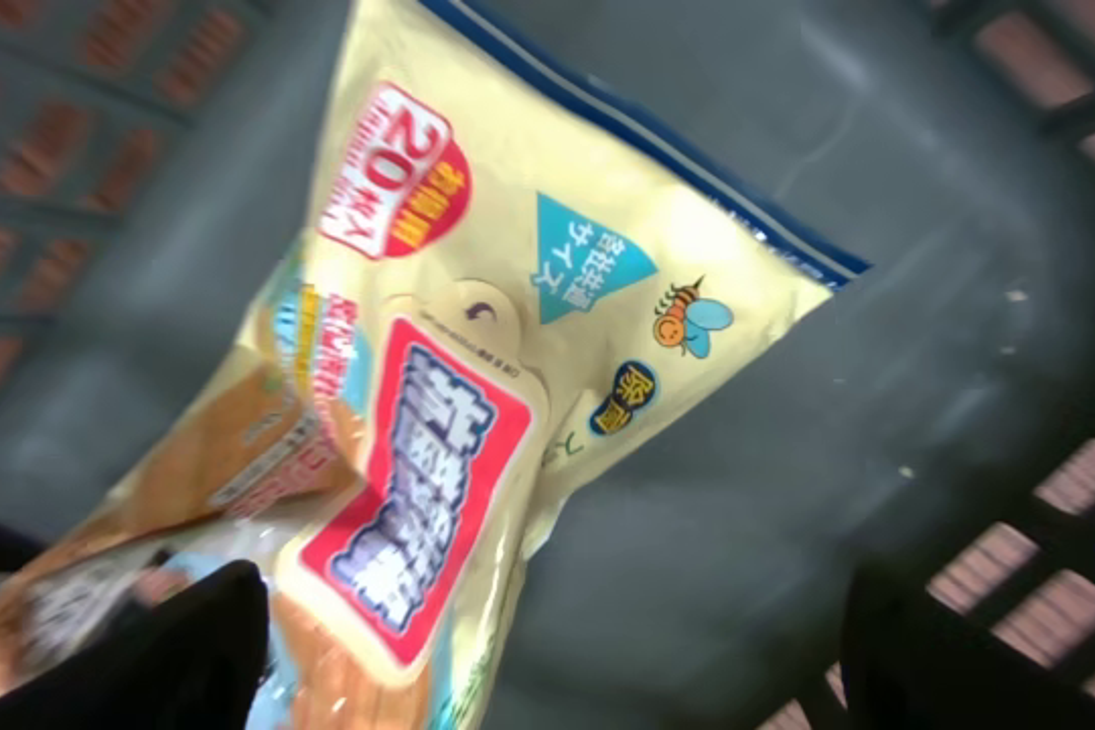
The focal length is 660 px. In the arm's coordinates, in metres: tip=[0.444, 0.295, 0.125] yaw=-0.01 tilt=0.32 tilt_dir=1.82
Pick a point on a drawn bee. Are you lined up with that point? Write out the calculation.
Drawn bee: pixel (692, 315)
Spot straight below the gripper: (566, 453)
Error right in the picture ≈ 0.032 m
Error up in the picture ≈ 0.036 m
Picture right, in the arm's axes = (cos(yaw), sin(yaw)) = (cos(-0.01), sin(-0.01)) = (1.000, -0.010)
Picture up, in the arm's axes = (-sin(yaw), cos(yaw)) = (0.010, 1.000)
Move = error right · picture right + error up · picture up = 0.032 · (1.000, -0.010) + 0.036 · (0.010, 1.000) = (0.032, 0.036) m
Goal = tip + move = (0.444, 0.295) + (0.032, 0.036) = (0.476, 0.331) m
Length of the move = √(0.032² + 0.036²) = 0.048 m
Lined up (within 0.02 m)? 0.048 ≥ 0.02, so no
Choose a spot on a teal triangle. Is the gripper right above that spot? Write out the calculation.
Teal triangle: pixel (593, 262)
Spot straight below the gripper: (566, 453)
Error right in the picture ≈ 0.007 m
Error up in the picture ≈ 0.049 m
Picture right, in the arm's axes = (cos(yaw), sin(yaw)) = (cos(-0.01), sin(-0.01)) = (1.000, -0.010)
Picture up, in the arm's axes = (-sin(yaw), cos(yaw)) = (0.010, 1.000)
Move = error right · picture right + error up · picture up = 0.007 · (1.000, -0.010) + 0.049 · (0.010, 1.000) = (0.007, 0.049) m
Goal = tip + move = (0.444, 0.295) + (0.007, 0.049) = (0.451, 0.344) m
Length of the move = √(0.007² + 0.049²) = 0.049 m
Lined up (within 0.02 m)? 0.049 ≥ 0.02, so no
